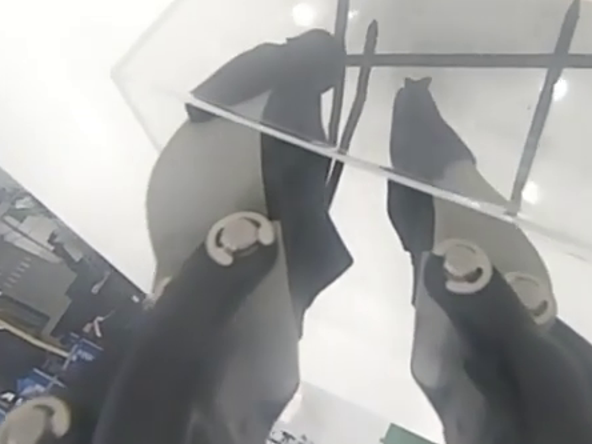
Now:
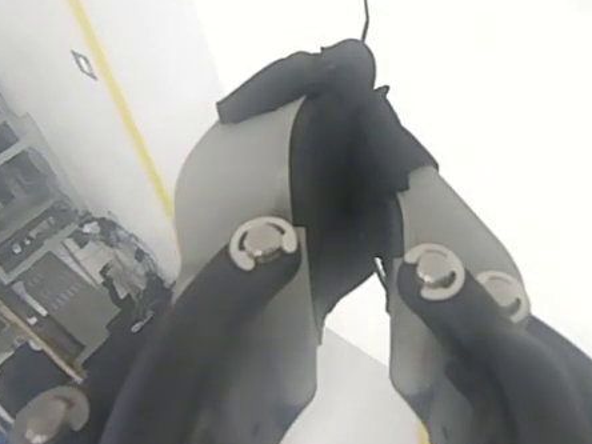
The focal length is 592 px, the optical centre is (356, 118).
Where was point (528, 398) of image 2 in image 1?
on the gripper
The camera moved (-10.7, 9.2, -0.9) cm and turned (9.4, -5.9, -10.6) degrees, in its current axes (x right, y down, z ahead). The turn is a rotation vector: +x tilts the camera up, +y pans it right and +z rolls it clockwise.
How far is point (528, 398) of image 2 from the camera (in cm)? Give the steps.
Same point in image 1: it moves with the camera, so can't triangulate
Depth by eye ≈ 6.9 cm
